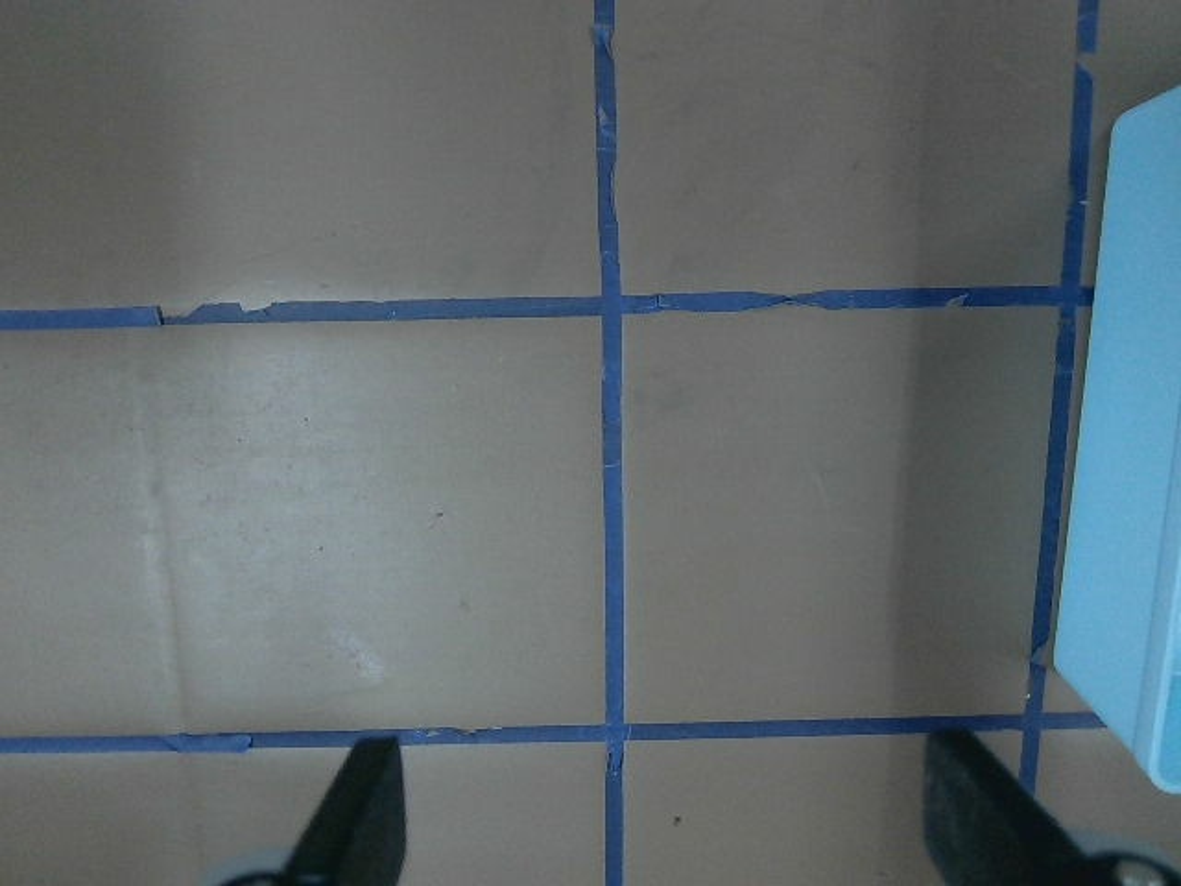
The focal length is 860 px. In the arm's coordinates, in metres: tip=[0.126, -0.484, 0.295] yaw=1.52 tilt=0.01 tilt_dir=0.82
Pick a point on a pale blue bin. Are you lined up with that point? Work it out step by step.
Pale blue bin: at (1117, 654)
Spot straight below the gripper: (613, 484)
Error right in the picture ≈ 0.242 m
Error up in the picture ≈ -0.082 m
Picture right, in the arm's axes = (cos(yaw), sin(yaw)) = (cos(1.52), sin(1.52)) = (0.051, 0.999)
Picture up, in the arm's axes = (-sin(yaw), cos(yaw)) = (-0.999, 0.051)
Move = error right × picture right + error up × picture up = 0.242 × (0.051, 0.999) + (-0.082) × (-0.999, 0.051) = (0.094, 0.238) m
Target = tip + move = (0.126, -0.484) + (0.094, 0.238) = (0.220, -0.246) m
Distance to move = √(0.094² + 0.238²) = 0.256 m
Lined up (within 0.02 m)? 0.256 ≥ 0.02, so no
